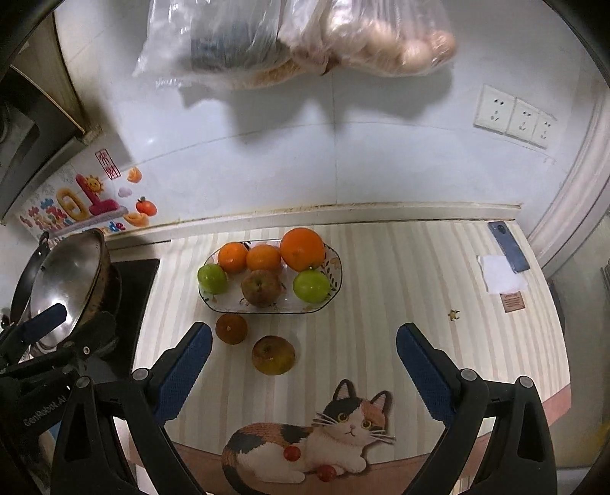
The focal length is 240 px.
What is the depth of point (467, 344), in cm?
33.5
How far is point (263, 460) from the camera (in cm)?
26.9
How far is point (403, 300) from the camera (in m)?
0.403
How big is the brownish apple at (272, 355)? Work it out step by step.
Actual span ≈ 6.7 cm
Edge pixels: (251, 355), (296, 355)
Span in the image = 296 - 251 = 45 px
